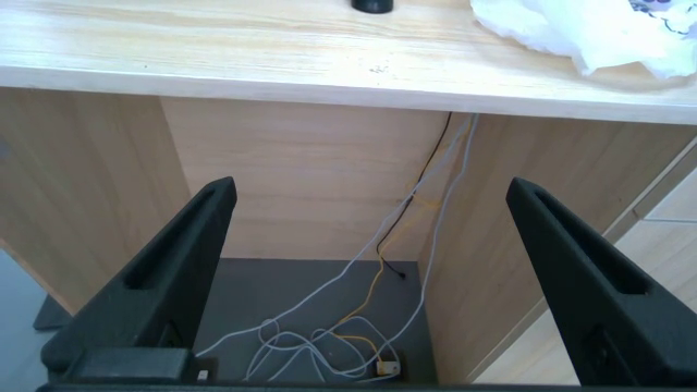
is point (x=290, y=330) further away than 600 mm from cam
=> yes
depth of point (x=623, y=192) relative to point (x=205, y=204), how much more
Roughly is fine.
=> 321 mm
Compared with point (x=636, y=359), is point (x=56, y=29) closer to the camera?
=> no
